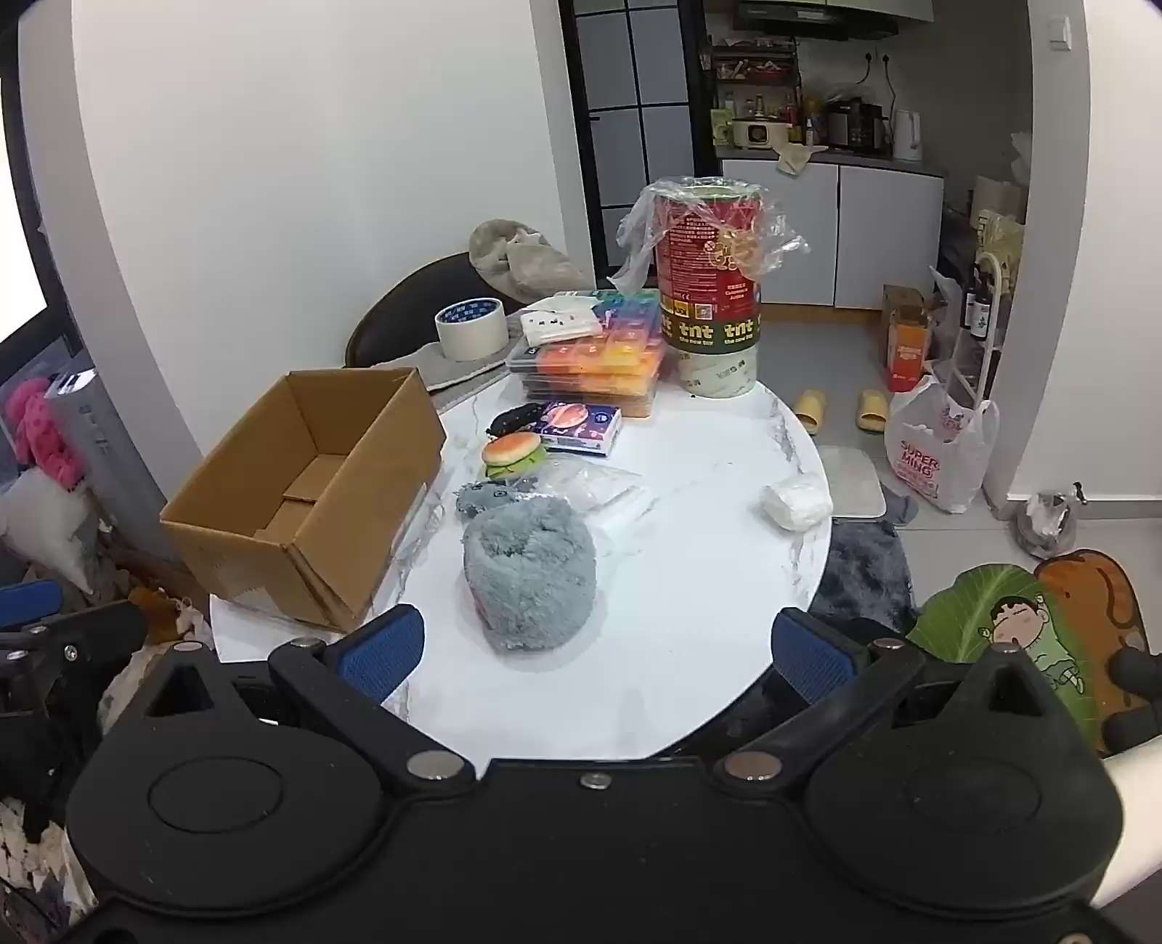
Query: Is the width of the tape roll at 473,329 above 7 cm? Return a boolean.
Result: true
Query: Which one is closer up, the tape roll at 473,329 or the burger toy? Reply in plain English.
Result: Between the tape roll at 473,329 and the burger toy, the one more in the foreground is the burger toy.
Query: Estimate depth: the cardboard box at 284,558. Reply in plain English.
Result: Along the camera's viewing axis, the cardboard box at 284,558 is 28.4 cm out.
